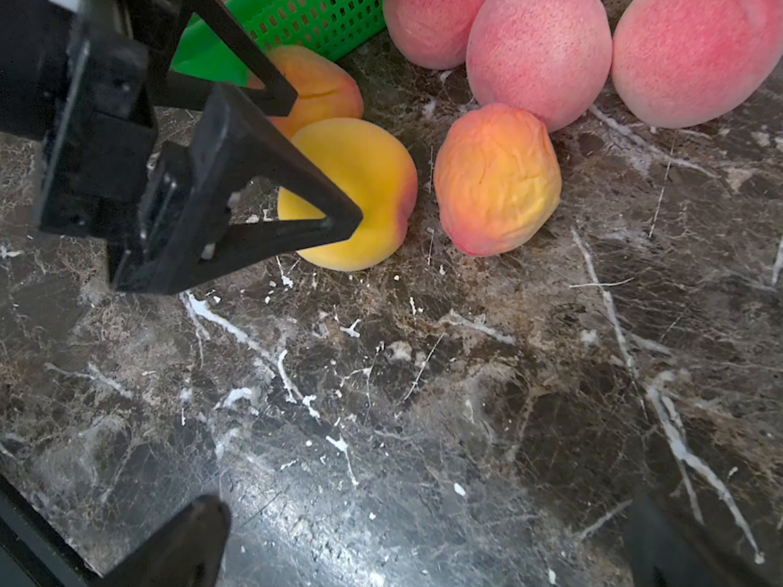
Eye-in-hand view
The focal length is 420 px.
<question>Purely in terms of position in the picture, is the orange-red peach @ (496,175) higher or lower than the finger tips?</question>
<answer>Higher</answer>
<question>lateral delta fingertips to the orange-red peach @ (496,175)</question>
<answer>31mm right</answer>
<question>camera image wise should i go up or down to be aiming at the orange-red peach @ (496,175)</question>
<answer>Up</answer>
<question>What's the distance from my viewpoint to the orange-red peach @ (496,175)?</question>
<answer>Around 207mm</answer>
